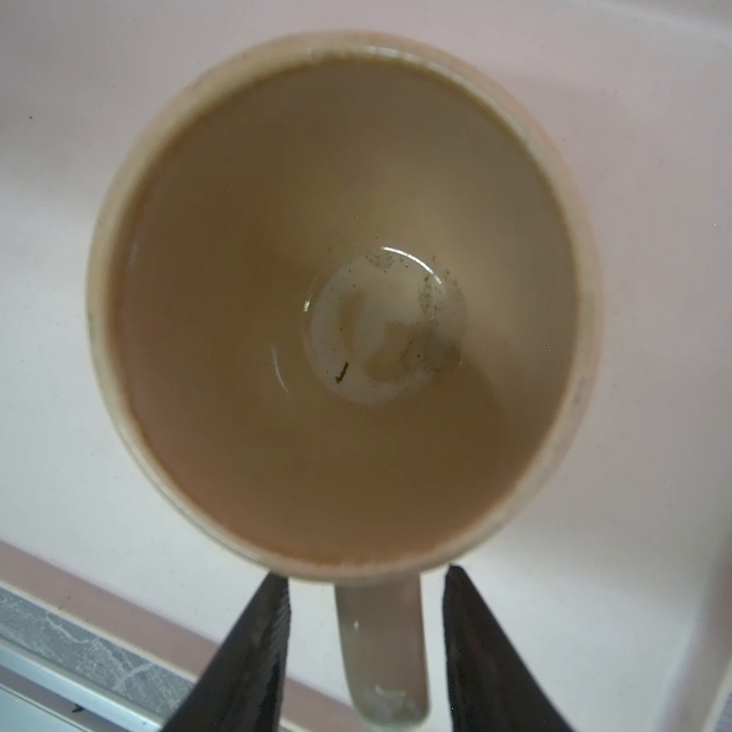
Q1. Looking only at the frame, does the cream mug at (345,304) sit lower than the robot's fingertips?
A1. No.

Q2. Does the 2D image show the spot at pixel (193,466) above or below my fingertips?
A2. The spot at pixel (193,466) appears above the fingertips in the 2D image.

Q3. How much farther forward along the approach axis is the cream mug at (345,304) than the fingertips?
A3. Estimated 8.0cm.

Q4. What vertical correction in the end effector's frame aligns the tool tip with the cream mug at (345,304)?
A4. Move 3.6cm up.

